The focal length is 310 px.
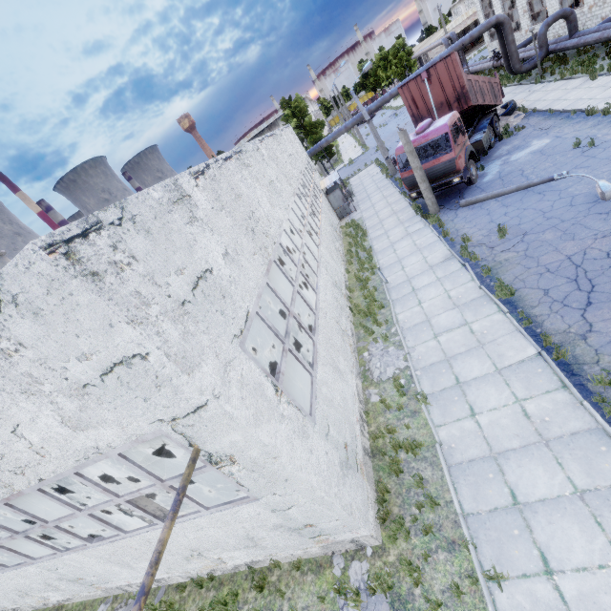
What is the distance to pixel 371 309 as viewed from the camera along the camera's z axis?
12.5 meters

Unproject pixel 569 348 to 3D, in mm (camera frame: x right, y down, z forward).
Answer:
(6119, 1007, 7082)

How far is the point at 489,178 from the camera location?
15891mm

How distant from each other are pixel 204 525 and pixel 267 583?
7.90 feet

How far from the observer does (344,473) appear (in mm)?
6480

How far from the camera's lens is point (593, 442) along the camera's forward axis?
579 centimetres

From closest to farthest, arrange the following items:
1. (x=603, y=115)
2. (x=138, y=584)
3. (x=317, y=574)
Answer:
(x=317, y=574) < (x=138, y=584) < (x=603, y=115)

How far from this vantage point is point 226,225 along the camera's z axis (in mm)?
6984

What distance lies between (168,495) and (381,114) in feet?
227

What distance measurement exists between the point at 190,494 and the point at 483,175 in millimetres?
19150

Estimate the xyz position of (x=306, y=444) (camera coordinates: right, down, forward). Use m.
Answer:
(0.03, 2.61, 5.75)

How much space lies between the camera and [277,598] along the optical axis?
6898 mm

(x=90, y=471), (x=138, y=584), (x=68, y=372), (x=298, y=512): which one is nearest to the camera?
(x=68, y=372)

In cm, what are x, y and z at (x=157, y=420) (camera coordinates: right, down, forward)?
(-223, 173, 459)

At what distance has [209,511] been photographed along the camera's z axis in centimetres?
620

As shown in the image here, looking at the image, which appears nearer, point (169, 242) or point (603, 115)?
point (169, 242)

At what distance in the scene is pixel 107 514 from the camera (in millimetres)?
7273

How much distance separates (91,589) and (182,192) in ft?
40.3

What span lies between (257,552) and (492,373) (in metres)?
7.22

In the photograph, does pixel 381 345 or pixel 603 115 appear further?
pixel 603 115

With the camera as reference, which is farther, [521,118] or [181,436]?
[521,118]

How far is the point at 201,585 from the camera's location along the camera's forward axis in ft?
26.6

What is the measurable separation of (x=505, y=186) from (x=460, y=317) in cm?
863
